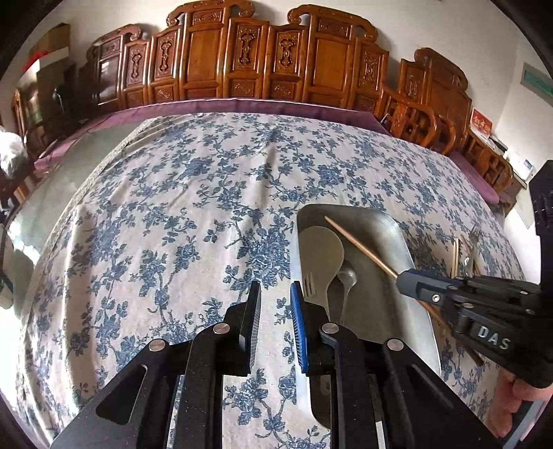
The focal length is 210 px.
nearest pick (the spot at [207, 323], the spot at [443, 126]) = spot at [207, 323]
nearer to lens (the spot at [274, 120] / the spot at [206, 342]) = spot at [206, 342]
measured depth of the spot at [226, 124] (metres) = 0.457
depth reading for the spot at [130, 260] (metres) = 0.212
depth at the spot at [271, 66] (metres) = 0.882
distance from the spot at [443, 126] to the spot at [274, 120] (metres) = 0.777
